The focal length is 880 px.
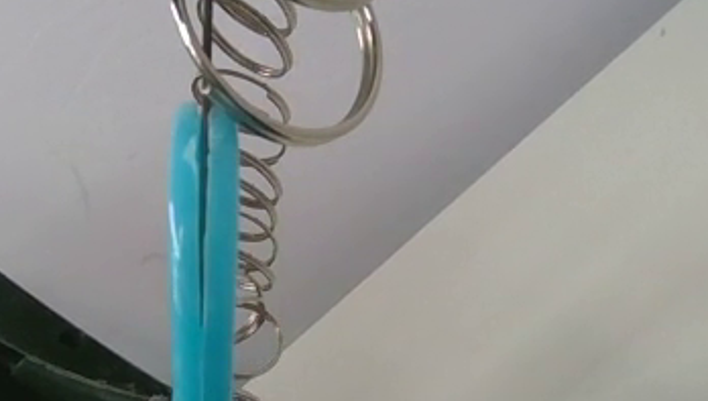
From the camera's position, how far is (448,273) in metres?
0.690

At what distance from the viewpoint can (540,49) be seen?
0.857 meters

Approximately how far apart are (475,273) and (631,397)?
20.4 centimetres

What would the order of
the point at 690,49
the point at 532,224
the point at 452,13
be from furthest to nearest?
the point at 452,13, the point at 690,49, the point at 532,224

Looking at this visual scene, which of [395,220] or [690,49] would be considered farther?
[395,220]

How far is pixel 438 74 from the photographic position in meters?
0.828

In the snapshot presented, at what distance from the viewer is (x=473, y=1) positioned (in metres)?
0.826

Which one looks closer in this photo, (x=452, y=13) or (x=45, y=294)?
(x=45, y=294)

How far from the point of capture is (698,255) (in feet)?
1.764

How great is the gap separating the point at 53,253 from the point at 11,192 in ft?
0.211

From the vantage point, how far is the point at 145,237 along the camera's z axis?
0.764 meters

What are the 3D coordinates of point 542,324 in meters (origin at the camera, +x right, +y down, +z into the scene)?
(0.116, 0.079, 0.570)

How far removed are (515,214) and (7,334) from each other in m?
0.503

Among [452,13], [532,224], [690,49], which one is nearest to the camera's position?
[532,224]

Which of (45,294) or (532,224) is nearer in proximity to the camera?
(532,224)

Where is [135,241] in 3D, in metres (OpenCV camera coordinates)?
(-0.195, 0.035, 0.761)

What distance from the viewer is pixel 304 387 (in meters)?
0.684

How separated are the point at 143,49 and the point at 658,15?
1.574ft

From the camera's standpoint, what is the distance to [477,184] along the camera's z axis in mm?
776

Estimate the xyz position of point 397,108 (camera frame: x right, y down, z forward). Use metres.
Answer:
(0.035, -0.080, 0.821)

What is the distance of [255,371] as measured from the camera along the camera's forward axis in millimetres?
765

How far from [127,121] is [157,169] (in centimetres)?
4.9

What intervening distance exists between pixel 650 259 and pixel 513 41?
339 millimetres
